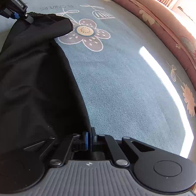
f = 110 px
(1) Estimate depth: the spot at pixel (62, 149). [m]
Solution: 0.066 meters
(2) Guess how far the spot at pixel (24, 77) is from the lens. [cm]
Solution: 15.1 centimeters
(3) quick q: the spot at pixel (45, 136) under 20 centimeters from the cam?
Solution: yes
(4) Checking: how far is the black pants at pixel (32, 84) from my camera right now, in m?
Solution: 0.154 meters
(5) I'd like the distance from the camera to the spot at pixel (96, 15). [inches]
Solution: 14.5 inches
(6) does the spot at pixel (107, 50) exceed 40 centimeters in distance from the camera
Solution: no
